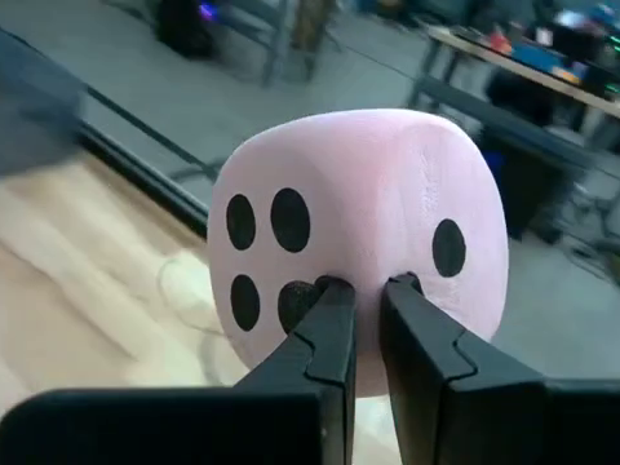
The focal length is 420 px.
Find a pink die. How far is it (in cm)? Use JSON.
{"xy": [357, 195], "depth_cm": 10.3}
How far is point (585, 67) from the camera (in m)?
2.35
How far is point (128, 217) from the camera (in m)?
0.41
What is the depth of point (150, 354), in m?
0.30
